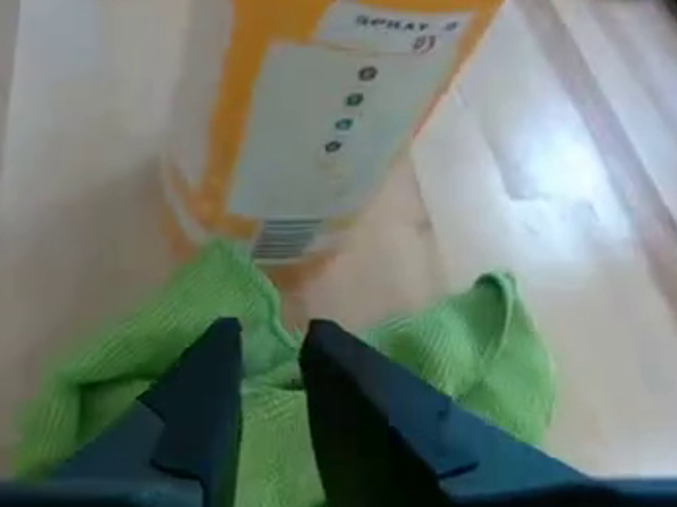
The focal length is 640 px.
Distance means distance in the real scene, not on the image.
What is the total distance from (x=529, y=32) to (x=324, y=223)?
26.1 cm

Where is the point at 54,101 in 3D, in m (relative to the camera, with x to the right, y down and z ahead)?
(-0.127, -0.068, 0.270)

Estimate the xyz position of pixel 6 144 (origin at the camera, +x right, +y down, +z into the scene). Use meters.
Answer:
(-0.139, -0.046, 0.250)

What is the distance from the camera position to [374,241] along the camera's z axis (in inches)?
11.32

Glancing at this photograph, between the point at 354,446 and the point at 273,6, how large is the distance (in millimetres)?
103

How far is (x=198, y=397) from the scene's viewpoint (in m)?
0.074

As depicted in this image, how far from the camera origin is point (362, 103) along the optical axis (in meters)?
0.166

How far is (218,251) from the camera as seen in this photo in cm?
21.1

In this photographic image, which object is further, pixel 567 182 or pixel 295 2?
pixel 567 182

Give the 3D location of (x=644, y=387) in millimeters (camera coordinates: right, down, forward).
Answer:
(125, 56, 293)

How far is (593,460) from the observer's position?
0.265m

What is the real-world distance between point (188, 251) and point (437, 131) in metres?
0.156

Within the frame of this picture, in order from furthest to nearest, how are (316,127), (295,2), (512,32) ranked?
(512,32) > (316,127) > (295,2)

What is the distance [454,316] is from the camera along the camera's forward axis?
24.4cm

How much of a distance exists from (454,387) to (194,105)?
0.124 metres

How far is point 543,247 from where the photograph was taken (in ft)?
1.046

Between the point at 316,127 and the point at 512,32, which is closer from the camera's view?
the point at 316,127

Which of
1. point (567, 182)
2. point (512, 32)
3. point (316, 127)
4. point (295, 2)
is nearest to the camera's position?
point (295, 2)

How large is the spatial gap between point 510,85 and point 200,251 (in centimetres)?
23.3

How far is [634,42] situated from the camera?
44.6 centimetres

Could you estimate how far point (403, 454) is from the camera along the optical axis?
6.6 cm

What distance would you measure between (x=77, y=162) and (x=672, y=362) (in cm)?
27.0
